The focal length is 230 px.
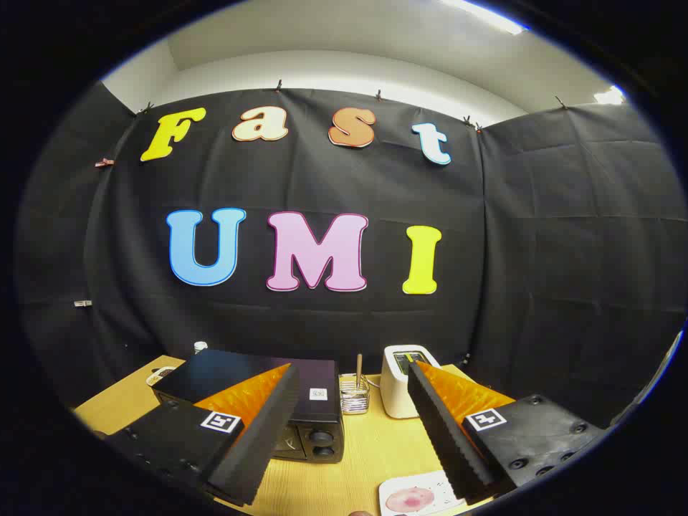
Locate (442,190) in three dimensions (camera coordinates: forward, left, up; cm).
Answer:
(95.9, -44.1, 35.7)

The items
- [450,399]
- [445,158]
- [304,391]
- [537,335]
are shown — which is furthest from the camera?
[445,158]

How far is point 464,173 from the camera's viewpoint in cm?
98.7

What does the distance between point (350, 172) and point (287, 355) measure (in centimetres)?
86.4

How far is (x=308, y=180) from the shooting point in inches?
34.04

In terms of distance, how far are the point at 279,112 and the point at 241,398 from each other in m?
1.173

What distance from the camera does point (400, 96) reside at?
990mm

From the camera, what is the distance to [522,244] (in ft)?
2.626

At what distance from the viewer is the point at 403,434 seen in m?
0.372

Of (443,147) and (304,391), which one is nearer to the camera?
(304,391)

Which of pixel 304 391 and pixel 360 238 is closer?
pixel 304 391

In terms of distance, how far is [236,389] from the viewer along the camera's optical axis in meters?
0.098

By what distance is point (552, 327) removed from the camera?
1.979 feet

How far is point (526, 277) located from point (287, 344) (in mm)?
1026

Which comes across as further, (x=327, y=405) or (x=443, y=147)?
(x=443, y=147)

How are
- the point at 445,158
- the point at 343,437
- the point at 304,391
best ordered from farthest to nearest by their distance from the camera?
the point at 445,158 > the point at 304,391 > the point at 343,437

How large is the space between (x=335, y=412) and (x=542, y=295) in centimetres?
91.2

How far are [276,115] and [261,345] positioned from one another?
1.123m

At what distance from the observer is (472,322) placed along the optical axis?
37.31 inches

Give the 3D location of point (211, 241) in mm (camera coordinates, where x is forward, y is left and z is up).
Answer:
(800, 511, 79)

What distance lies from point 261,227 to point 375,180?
19.56 inches

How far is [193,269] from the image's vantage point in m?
0.784

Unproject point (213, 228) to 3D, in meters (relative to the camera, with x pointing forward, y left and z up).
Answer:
(0.803, 0.502, 0.132)
